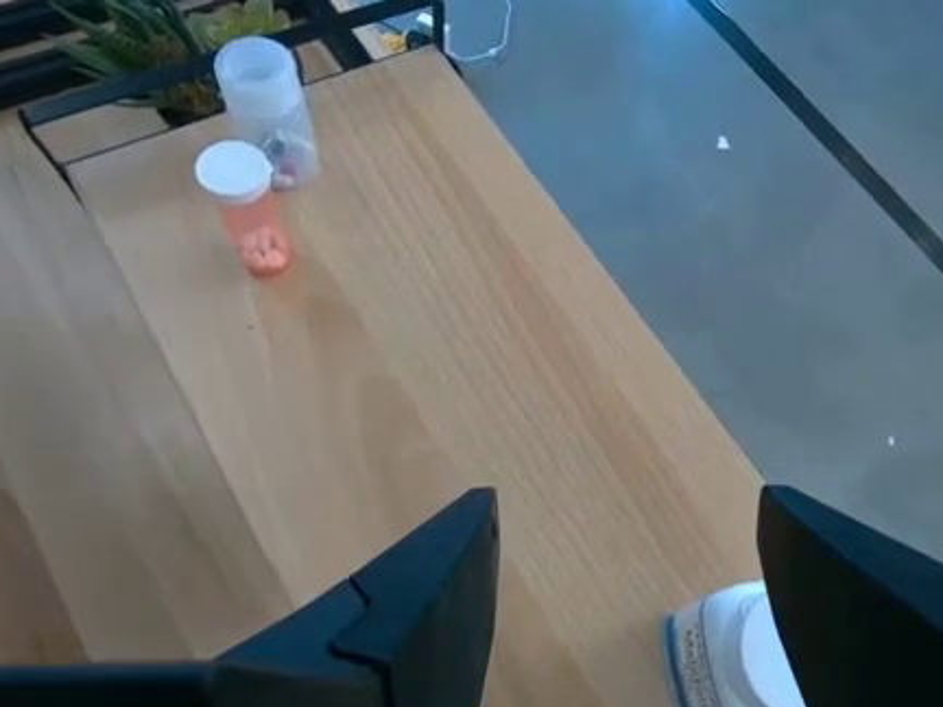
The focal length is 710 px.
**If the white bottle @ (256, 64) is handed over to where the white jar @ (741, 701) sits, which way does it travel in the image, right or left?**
right

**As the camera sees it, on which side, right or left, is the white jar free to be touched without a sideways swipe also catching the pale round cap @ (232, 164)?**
right

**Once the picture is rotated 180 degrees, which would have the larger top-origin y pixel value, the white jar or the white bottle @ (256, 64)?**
the white bottle

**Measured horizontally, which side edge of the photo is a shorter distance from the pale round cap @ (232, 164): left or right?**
left

